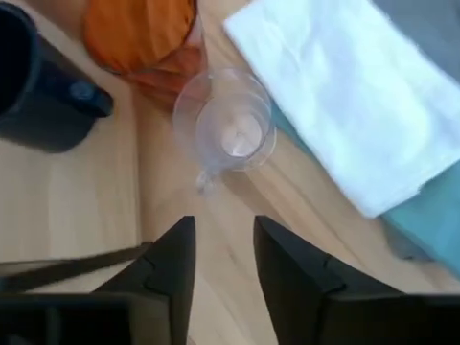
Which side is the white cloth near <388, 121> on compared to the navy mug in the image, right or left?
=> right
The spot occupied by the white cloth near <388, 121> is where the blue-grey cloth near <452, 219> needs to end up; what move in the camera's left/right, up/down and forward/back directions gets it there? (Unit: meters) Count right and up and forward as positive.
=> [-0.029, +0.076, +0.028]
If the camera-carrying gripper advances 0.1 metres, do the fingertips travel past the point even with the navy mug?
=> Nope.
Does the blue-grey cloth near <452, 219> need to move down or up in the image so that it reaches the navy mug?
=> up
